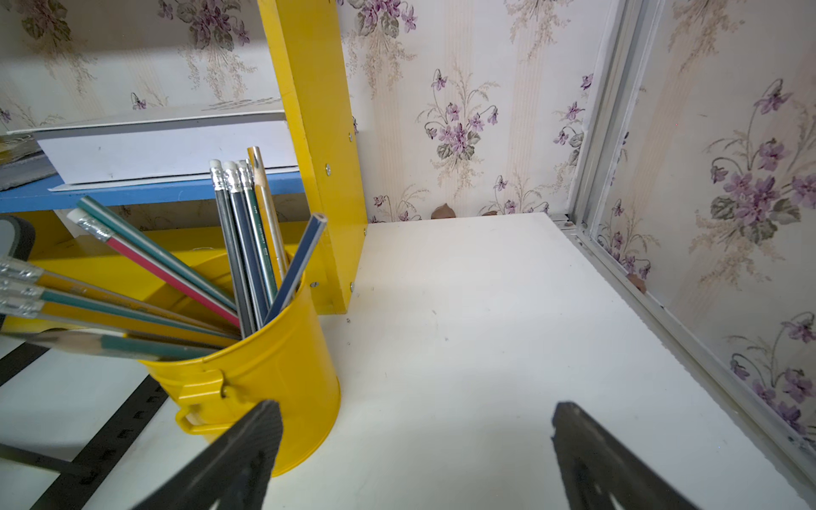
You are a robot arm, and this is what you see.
1. Is the yellow pencil cup @ (x=274, y=367) left or right of the robot hand?
Left, no doubt.
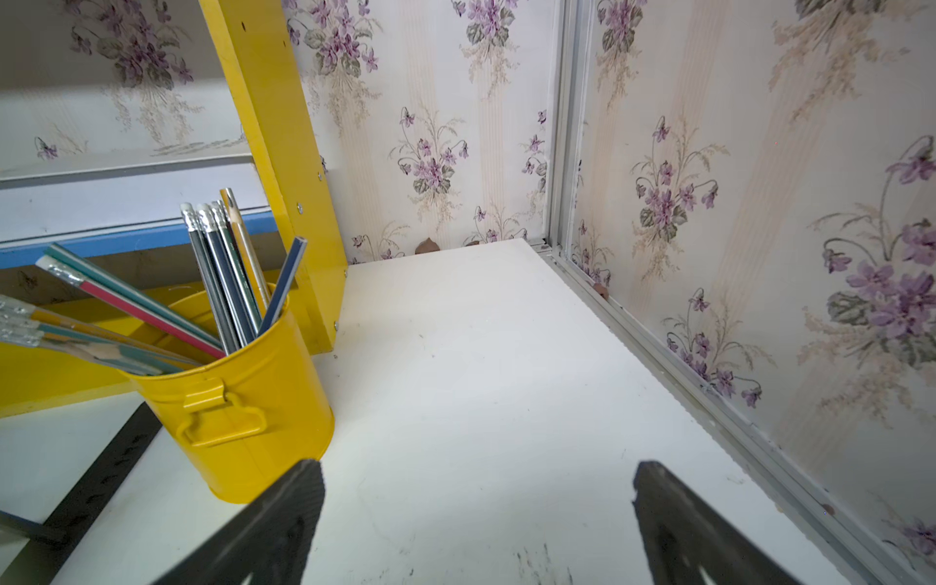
2. Is the yellow pencil cup @ (x=243, y=404) left or right of the robot hand?
Left, no doubt.
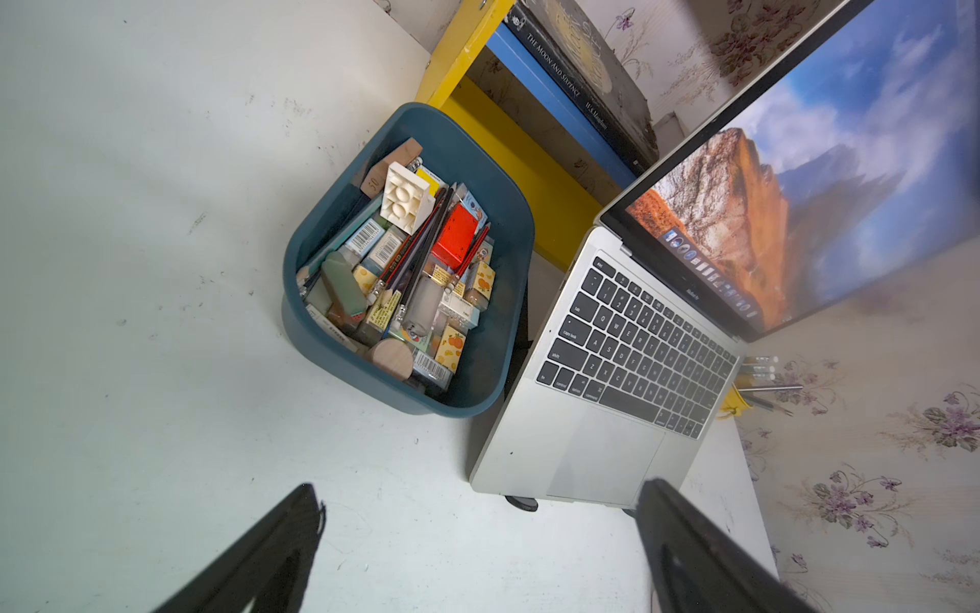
3. Is the blue tray @ (x=465, y=154) left or right of the robot hand?
Left, no doubt.
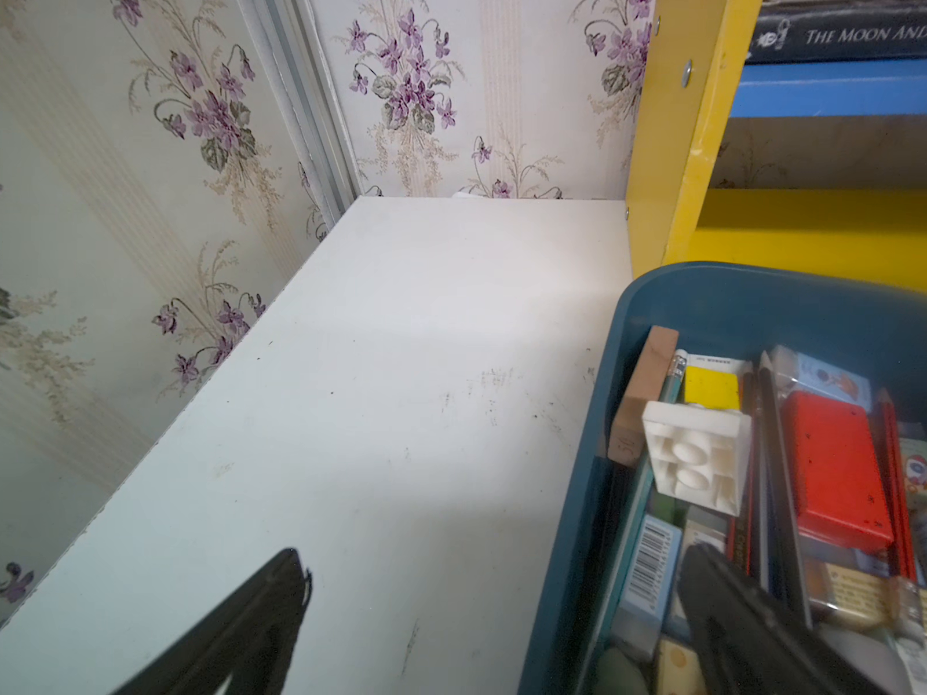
4. Is the blue tray @ (x=730, y=282) left or right of the robot hand?
Right, no doubt.
